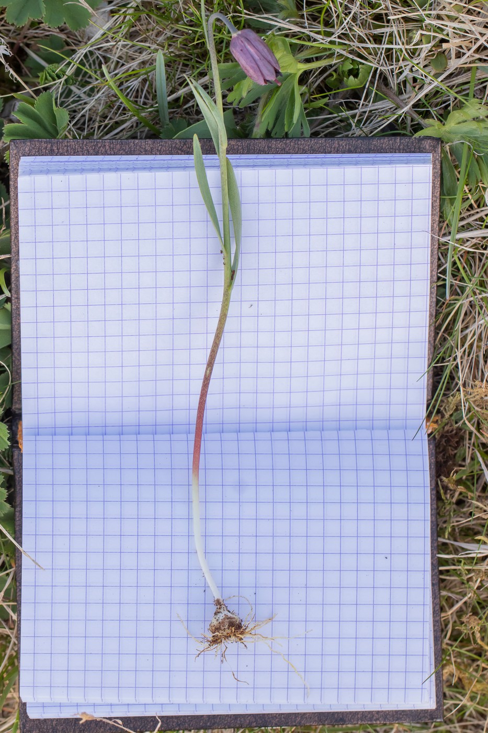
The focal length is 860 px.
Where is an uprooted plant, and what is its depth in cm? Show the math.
Position in the image: (232, 205)
Endpoints: (223, 658), (228, 20)
Span in the image = √((228 − 223)² + (658 − 20)²) = 638 px
Real span ≈ 18.1 cm
Distance = focal length × real span / span in the image = 860 × 18.1 / 638 = 24.4 cm
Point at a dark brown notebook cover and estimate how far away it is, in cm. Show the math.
Position in the image: (274, 151)
Endpoints: (208, 142), (257, 723)
Span in the image = √((257 − 208)² + (723 − 142)²) = 583 px
Real span ≈ 17.6 cm
Distance = focal length × real span / span in the image = 860 × 17.6 / 583 = 26.0 cm
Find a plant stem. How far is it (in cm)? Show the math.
Position in the image: (222, 311)
Endpoints: (213, 597), (222, 16)
Span in the image = √((222 − 213)² + (597 − 16)²) = 581 px
Real span ≈ 16.8 cm
Distance = focal length × real span / span in the image = 860 × 16.8 / 581 = 24.9 cm
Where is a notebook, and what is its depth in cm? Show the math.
Position in the image: (261, 433)
Endpoints: (230, 147), (230, 723)
Span in the image = 723 − 147 = 576 px
Real span ≈ 17.4 cm
Distance = focal length × real span / span in the image = 860 × 17.4 / 576 = 26.0 cm
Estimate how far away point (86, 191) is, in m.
0.256
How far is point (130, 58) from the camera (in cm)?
28.6
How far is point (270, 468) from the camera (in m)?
0.260
